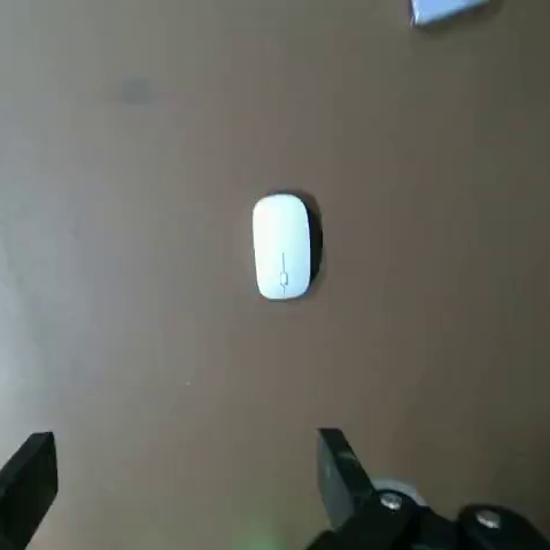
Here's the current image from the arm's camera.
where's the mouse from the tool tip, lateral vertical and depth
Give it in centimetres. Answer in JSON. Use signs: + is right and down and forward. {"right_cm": 7.6, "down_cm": -7.1, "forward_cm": 31.8}
